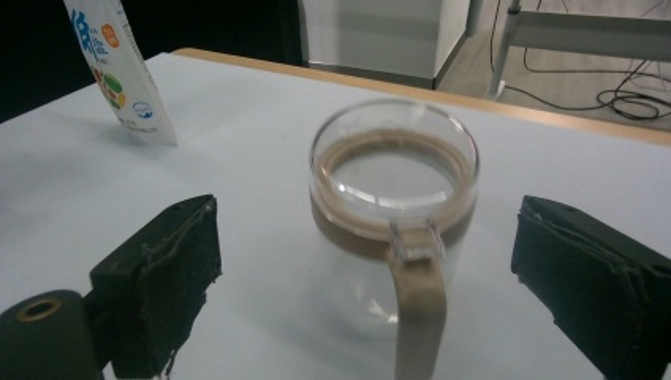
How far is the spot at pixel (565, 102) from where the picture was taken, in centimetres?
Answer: 165.6
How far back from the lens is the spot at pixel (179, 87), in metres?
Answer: 0.470
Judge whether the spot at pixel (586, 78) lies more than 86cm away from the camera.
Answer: yes
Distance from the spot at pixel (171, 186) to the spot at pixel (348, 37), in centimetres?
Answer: 166.5
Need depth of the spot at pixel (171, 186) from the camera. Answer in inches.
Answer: 12.5
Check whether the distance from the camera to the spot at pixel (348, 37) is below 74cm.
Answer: no
